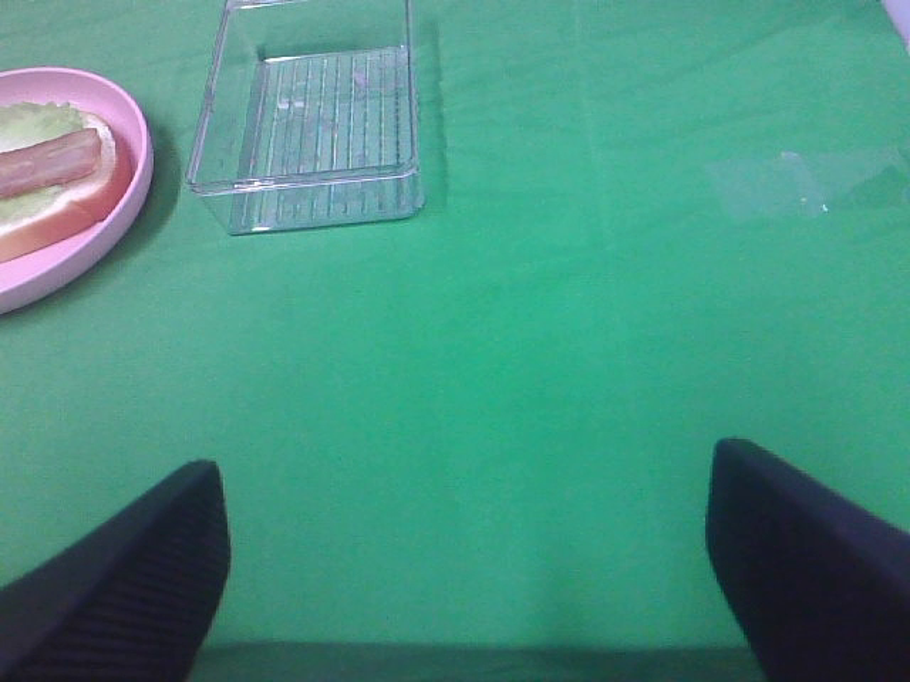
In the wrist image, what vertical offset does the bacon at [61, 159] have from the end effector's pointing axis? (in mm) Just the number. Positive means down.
-3

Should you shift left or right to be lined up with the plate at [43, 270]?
left

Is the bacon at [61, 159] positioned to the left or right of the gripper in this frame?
left

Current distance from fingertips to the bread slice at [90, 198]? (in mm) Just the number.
403

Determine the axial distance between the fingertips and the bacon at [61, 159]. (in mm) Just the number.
355

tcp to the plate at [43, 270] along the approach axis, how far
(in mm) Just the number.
285

